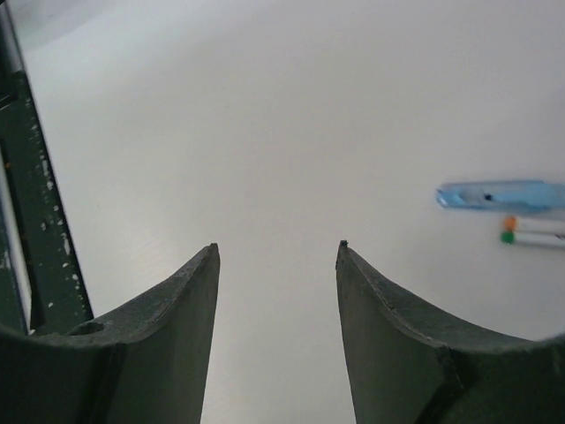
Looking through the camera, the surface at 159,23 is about 17.8 inches away.
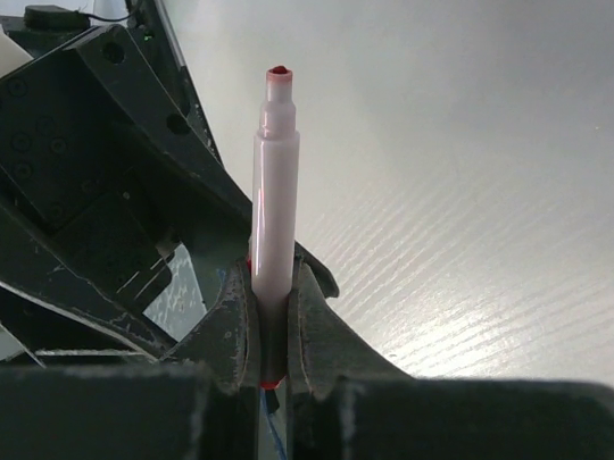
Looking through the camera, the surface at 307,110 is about 11.6 inches away.
